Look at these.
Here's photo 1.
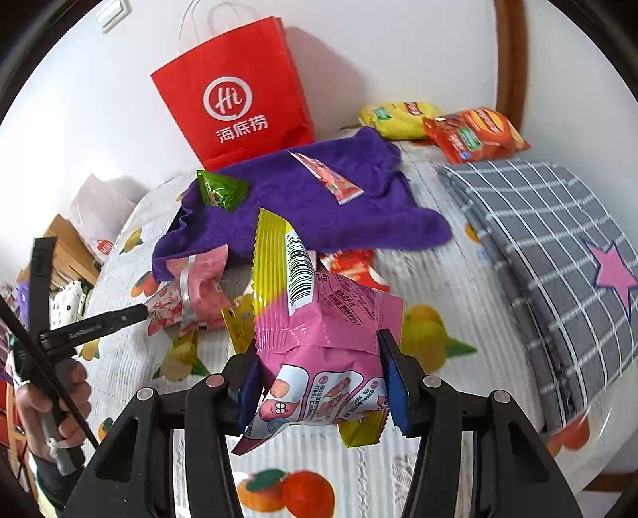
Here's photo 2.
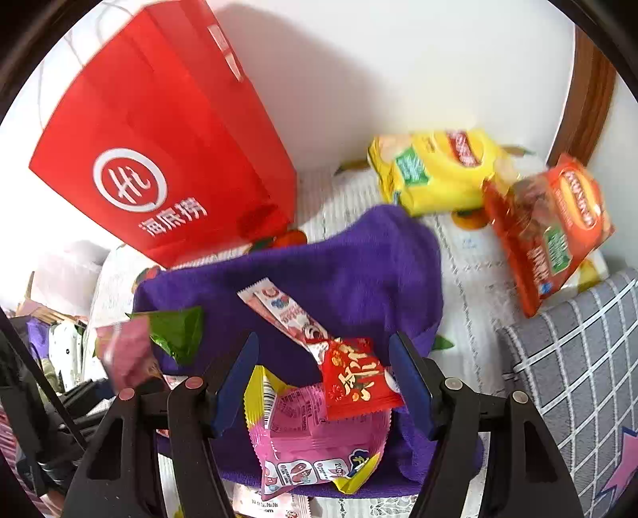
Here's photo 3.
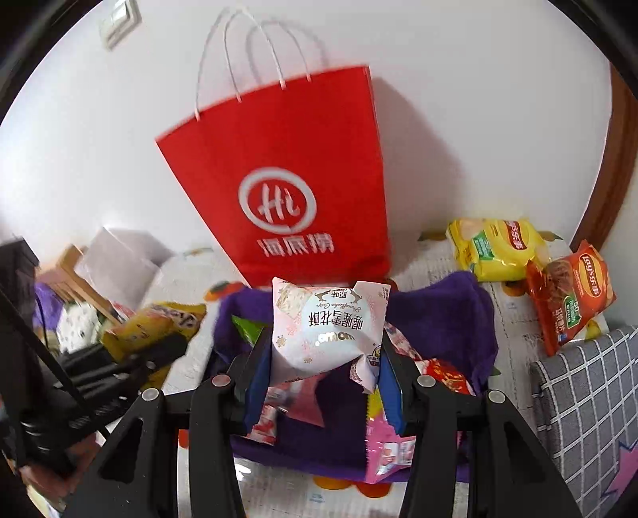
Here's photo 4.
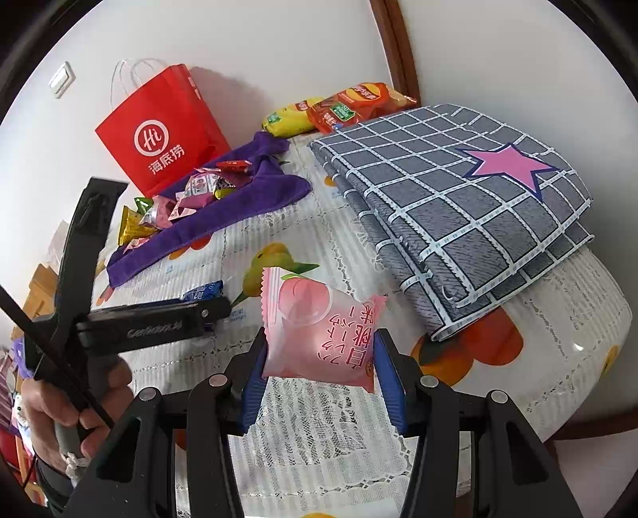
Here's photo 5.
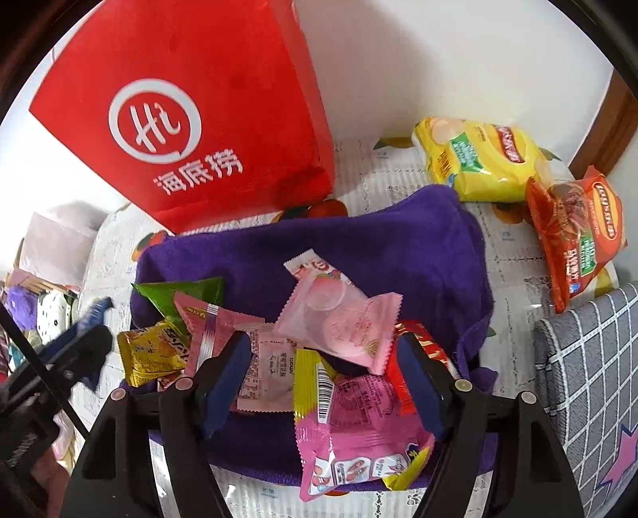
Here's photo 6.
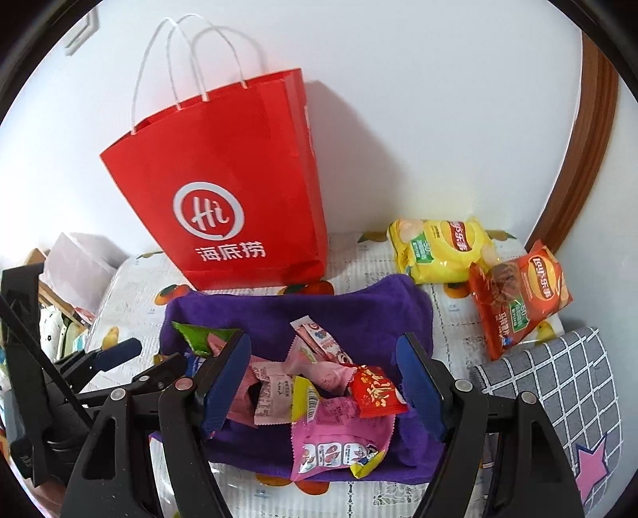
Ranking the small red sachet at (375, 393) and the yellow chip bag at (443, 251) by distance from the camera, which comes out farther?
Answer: The yellow chip bag.
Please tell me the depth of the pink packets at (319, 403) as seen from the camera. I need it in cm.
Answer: 20.1 cm.
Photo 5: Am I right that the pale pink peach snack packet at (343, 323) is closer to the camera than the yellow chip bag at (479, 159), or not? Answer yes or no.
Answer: Yes.
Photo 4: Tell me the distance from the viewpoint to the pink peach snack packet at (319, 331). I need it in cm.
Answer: 10.5 cm.
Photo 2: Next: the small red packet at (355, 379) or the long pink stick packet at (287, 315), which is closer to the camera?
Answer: The small red packet.
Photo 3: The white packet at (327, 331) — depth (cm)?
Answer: 9.3 cm.
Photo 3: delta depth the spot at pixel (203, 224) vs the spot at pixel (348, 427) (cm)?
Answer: 22.9 cm.
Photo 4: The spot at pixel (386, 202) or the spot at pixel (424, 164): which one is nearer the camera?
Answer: The spot at pixel (386, 202).
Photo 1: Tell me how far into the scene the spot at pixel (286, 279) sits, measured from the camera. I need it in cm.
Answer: 10.1 cm.
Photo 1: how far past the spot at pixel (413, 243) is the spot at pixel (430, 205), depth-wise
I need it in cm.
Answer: 3.9 cm.
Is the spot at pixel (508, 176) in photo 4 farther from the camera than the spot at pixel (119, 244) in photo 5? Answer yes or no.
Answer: No.
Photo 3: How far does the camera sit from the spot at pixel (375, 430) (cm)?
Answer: 17.4 cm.
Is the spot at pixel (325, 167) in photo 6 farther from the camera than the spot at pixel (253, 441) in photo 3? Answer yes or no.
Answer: Yes.
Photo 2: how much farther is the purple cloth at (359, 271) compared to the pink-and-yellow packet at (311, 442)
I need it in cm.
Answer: 9.7 cm.
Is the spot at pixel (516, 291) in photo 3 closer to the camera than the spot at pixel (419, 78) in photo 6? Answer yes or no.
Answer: No.
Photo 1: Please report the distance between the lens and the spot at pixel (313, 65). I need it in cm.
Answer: 35.8 cm.
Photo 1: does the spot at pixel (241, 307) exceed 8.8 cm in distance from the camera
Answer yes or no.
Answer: Yes.
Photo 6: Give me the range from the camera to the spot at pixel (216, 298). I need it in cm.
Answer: 31.5 cm.
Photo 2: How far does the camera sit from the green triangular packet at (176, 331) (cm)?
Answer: 22.2 cm.
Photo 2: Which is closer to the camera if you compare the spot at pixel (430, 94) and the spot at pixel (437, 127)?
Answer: The spot at pixel (430, 94).
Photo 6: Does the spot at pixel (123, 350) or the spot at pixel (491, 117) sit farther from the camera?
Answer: The spot at pixel (491, 117).
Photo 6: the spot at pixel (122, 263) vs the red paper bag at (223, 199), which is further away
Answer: The spot at pixel (122, 263).
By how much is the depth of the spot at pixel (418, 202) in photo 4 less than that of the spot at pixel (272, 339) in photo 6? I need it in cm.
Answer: 12.3 cm.
